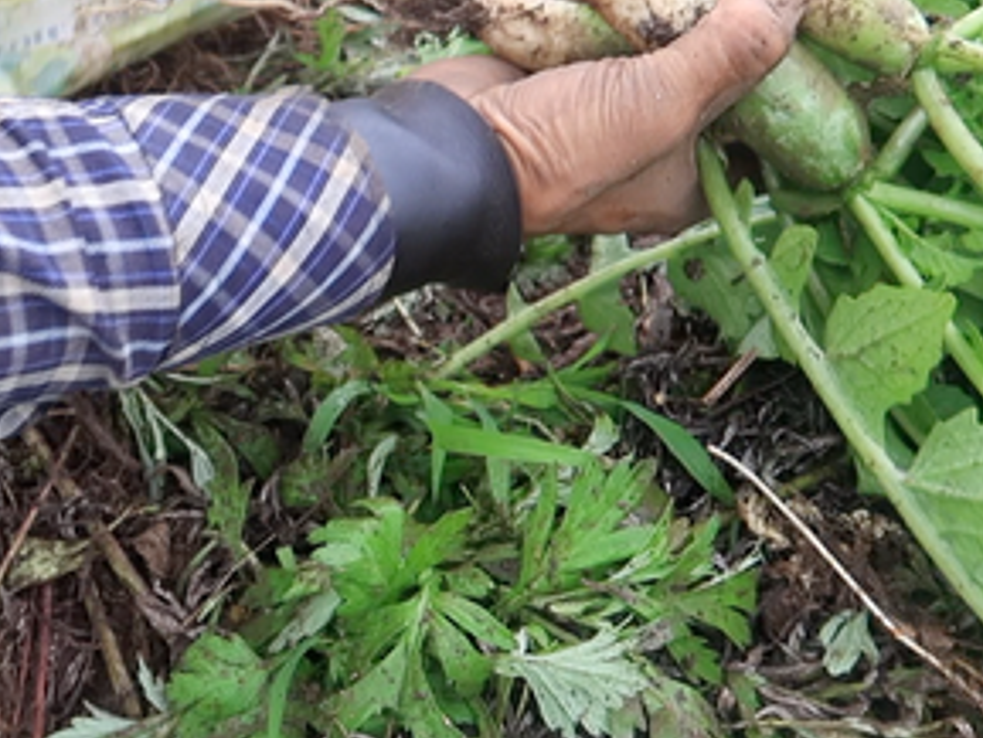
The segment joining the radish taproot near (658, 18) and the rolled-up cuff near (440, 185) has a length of 0.12 m.
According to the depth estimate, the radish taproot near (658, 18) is 0.59 m from the camera.
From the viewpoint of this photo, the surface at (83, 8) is 0.70 m away.
